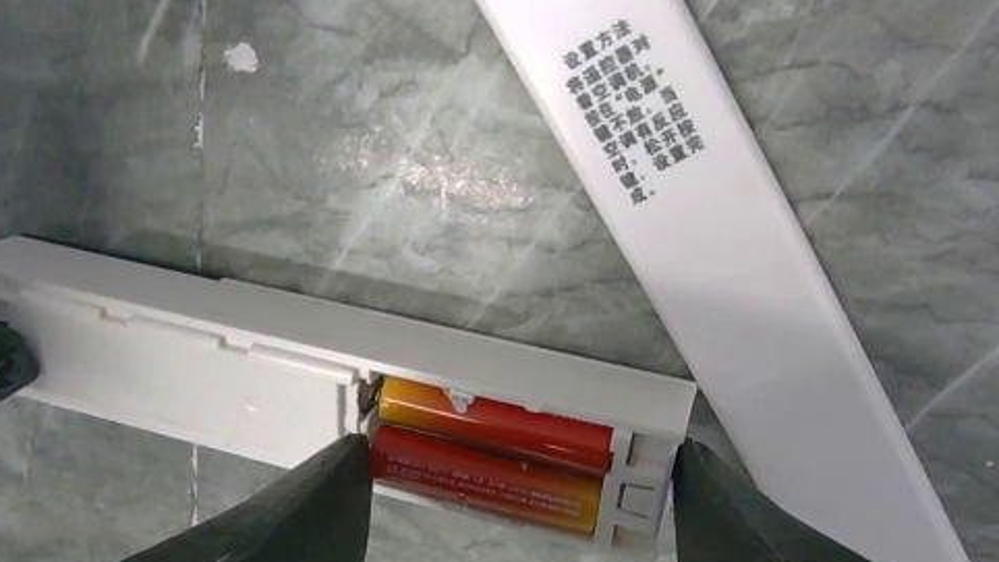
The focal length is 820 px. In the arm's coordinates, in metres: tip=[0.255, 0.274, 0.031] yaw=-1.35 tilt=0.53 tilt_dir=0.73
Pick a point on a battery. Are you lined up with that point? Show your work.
Battery: at (579, 444)
Going straight down, the gripper lands at: (520, 458)
Gap right in the image ≈ 0.012 m
Gap up in the image ≈ 0.008 m
Image right, in the arm's axes = (cos(yaw), sin(yaw)) = (cos(-1.35), sin(-1.35)) = (0.219, -0.976)
Image up, in the arm's axes = (-sin(yaw), cos(yaw)) = (0.976, 0.219)
Move = gap right * image right + gap up * image up = 0.012 * (0.219, -0.976) + 0.008 * (0.976, 0.219) = (0.010, -0.010) m
Target = tip + move = (0.255, 0.274) + (0.010, -0.010) = (0.265, 0.264) m
Length of the move = sqrt(0.010^2 + (-0.010)^2) = 0.014 m
Lined up (within 0.02 m)? 0.014 < 0.02, so yes
